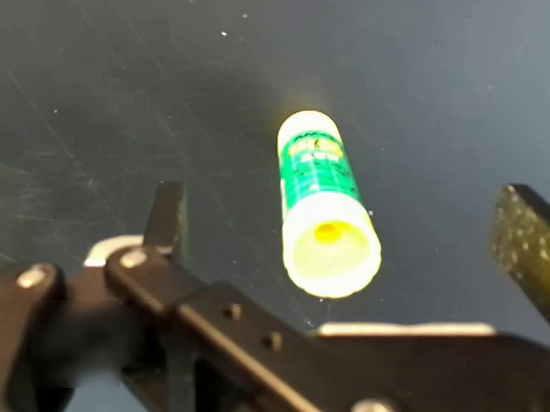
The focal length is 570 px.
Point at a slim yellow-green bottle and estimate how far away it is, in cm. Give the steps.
Position in the image: (329, 236)
Edges: (283, 206), (361, 202)
Size in pixels = √((361 - 283)² + (206 - 202)²) = 78 px
Real size ≈ 2.7 cm
Distance = focal length × real size / size in pixels = 570 × 2.7 / 78 = 19.7 cm
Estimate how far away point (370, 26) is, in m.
0.269
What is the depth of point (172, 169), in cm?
29.9
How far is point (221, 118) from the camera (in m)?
0.288
